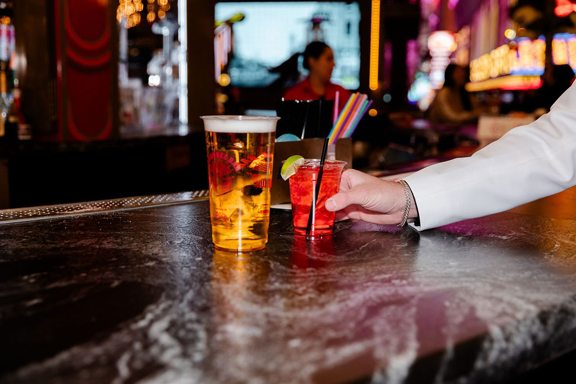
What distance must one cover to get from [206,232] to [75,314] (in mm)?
406

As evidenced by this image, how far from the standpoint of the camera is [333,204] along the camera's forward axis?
2.95ft

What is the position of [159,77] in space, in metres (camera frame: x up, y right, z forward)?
(1.03, -1.14, 4.95)

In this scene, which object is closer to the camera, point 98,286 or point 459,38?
point 98,286

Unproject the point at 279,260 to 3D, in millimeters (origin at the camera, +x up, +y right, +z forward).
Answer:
(-99, -12, 796)

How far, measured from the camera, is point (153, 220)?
1075 millimetres

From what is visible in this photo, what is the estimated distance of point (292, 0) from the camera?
6449 mm

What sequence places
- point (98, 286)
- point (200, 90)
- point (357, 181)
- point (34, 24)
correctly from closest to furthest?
point (98, 286) → point (357, 181) → point (34, 24) → point (200, 90)

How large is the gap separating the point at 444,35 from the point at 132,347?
48.1 feet

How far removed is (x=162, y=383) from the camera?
1.43 ft

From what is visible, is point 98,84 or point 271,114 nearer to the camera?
point 98,84

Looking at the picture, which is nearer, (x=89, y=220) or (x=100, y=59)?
(x=89, y=220)

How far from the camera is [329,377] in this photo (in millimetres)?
454

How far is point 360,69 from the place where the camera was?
632 centimetres

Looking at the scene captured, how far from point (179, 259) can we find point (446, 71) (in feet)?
19.9

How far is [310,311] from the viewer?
598 mm

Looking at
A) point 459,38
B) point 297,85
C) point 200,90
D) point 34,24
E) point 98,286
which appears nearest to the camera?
point 98,286

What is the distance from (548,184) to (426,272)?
40cm

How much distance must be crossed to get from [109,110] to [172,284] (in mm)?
2978

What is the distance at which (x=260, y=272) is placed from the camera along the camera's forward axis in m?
0.73

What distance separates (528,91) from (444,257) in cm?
917

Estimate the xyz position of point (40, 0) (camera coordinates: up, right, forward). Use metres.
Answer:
(1.03, -1.33, 2.97)

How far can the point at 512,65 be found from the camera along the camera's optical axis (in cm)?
974
